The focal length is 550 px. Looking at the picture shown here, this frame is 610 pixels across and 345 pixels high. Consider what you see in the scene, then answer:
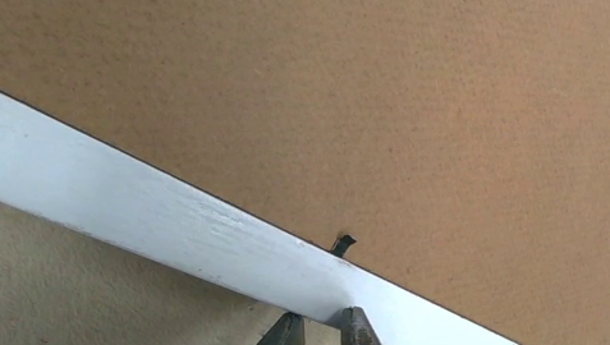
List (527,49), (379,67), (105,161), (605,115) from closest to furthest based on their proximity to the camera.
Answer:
(105,161) < (379,67) < (527,49) < (605,115)

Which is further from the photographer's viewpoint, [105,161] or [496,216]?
[496,216]

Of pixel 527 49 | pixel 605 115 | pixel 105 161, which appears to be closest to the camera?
pixel 105 161

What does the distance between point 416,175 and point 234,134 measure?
5.9cm

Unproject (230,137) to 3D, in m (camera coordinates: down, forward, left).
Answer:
(-0.008, 0.131, 0.017)

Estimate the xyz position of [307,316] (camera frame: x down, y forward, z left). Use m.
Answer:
(0.039, 0.148, -0.001)

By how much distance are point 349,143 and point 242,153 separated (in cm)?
3.1

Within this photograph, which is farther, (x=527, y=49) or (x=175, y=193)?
(x=527, y=49)

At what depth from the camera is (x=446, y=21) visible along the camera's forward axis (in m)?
0.161

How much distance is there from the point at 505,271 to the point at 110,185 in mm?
137

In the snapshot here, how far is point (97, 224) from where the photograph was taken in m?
0.116

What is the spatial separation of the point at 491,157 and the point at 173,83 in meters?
0.106

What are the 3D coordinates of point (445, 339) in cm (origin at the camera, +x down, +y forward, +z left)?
(5.6, 17.7, -4.7)

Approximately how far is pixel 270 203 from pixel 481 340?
0.329 ft

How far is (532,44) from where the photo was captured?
0.593 ft

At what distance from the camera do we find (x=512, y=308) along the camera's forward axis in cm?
19.4

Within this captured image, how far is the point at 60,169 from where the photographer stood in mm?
112

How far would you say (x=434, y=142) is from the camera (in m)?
0.164

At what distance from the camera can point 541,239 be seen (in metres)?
0.197

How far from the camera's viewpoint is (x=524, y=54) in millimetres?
180

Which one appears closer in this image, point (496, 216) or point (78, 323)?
point (78, 323)

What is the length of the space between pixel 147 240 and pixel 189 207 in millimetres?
12

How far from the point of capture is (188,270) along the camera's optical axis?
12.8 cm
